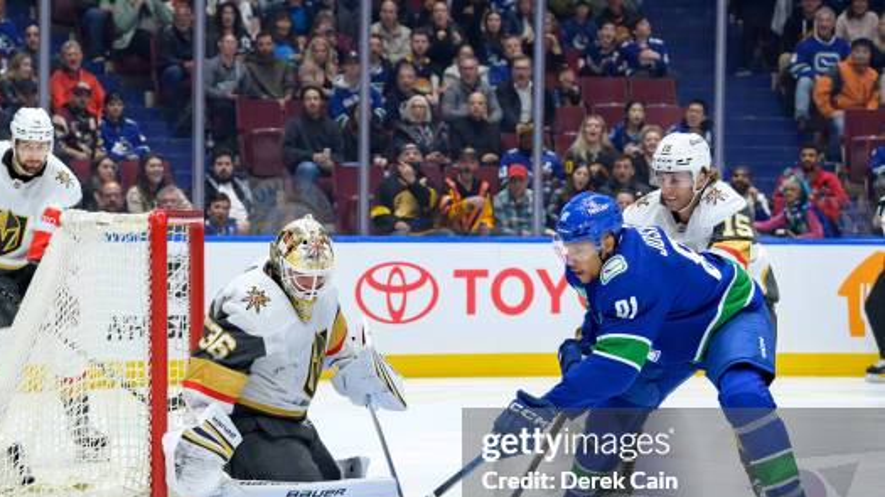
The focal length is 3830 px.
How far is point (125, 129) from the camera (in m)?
18.109
